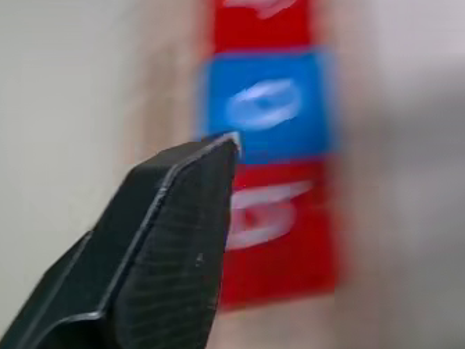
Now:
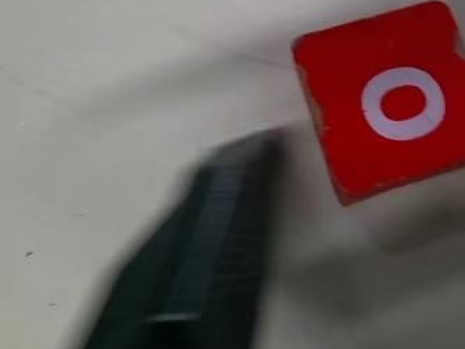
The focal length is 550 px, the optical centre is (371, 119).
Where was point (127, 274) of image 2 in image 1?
on the gripper
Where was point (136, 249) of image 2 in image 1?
on the gripper
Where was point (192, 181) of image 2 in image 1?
on the gripper
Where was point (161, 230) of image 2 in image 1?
on the gripper
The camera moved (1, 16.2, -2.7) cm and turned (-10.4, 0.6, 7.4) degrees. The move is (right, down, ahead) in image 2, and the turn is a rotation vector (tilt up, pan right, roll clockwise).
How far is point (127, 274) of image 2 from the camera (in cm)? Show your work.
Same point in image 1: it moves with the camera, so can't triangulate
Depth by eye ~ 6.7 cm
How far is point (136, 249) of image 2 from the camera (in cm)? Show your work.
Same point in image 1: it moves with the camera, so can't triangulate
Depth by eye ~ 7.0 cm
